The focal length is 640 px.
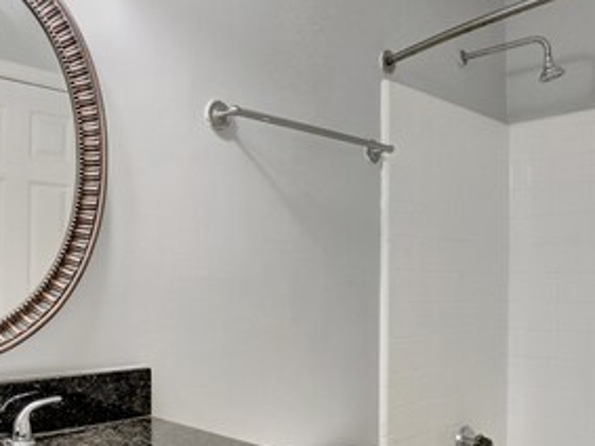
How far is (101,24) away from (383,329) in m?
1.23

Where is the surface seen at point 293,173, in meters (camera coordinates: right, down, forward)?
(-0.02, -0.13, 1.75)

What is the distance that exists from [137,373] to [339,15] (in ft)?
3.96

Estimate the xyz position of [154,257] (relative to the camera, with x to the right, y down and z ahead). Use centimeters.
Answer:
(-32, 8, 139)

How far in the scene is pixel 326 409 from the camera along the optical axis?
1.81 metres

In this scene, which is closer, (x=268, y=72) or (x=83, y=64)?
(x=83, y=64)

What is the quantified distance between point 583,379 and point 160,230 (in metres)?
1.80

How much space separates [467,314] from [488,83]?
93 centimetres

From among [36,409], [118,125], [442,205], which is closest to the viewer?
[36,409]

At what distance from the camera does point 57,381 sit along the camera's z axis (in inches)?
45.9

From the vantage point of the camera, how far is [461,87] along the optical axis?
2.48m

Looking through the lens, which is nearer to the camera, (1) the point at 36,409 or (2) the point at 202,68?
(1) the point at 36,409

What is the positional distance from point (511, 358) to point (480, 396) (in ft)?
0.88

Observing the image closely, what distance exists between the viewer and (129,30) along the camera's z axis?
138 cm

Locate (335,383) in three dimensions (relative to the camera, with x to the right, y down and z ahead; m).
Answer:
(0.11, 0.47, 1.85)

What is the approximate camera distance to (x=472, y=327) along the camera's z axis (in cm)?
241

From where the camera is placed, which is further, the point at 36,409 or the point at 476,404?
the point at 476,404

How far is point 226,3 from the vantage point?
5.25ft

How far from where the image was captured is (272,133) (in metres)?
1.69

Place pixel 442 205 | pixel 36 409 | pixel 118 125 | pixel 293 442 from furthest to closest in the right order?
pixel 442 205, pixel 293 442, pixel 118 125, pixel 36 409

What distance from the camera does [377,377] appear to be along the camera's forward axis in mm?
2004

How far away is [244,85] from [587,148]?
59.1 inches

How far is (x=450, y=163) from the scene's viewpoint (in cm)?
237
